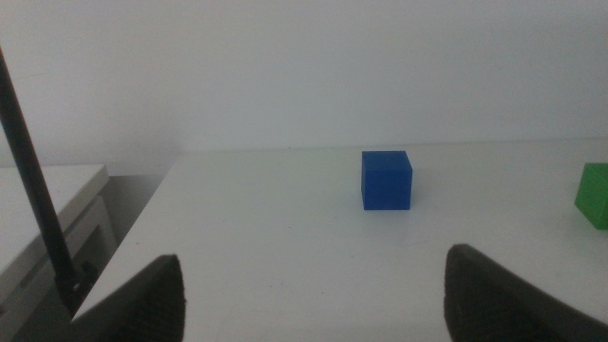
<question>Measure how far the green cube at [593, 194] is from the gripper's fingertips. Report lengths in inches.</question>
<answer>~16.6 inches.</answer>
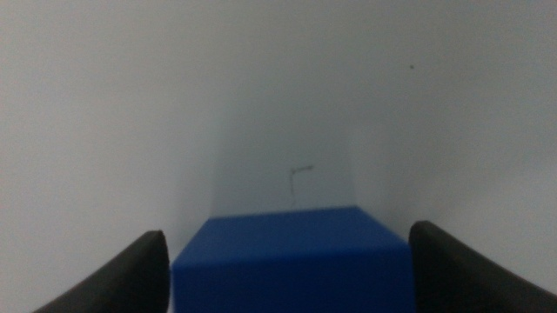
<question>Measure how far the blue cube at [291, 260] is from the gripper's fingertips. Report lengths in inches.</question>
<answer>~0.6 inches.</answer>
